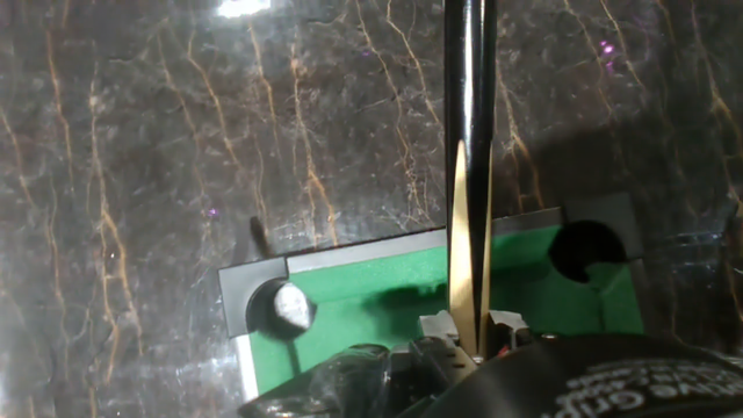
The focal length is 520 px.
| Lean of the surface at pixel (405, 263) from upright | 79 deg |
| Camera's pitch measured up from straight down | 8 deg |
